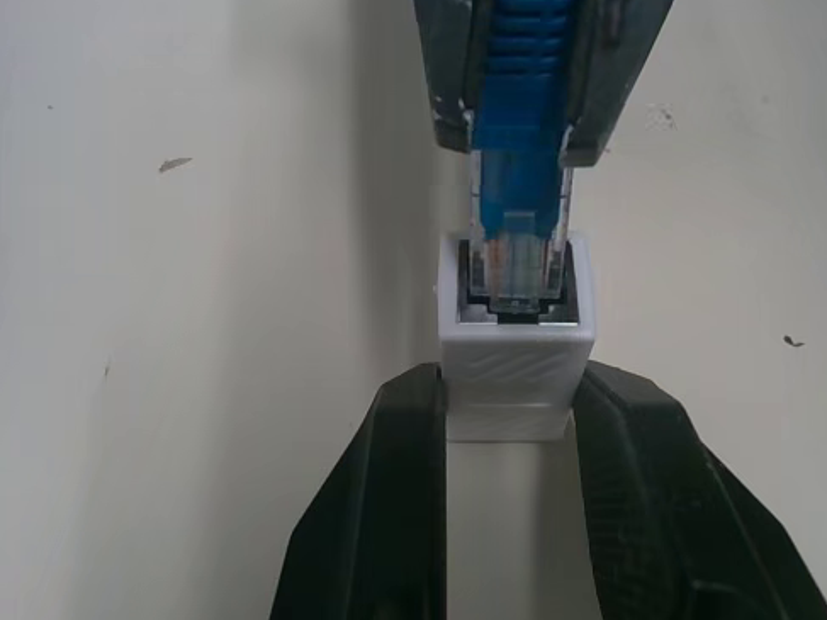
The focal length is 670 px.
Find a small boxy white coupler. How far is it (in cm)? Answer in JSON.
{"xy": [513, 376], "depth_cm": 9.0}
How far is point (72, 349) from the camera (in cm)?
11.8
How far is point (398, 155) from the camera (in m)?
0.14
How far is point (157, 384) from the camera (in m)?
0.12
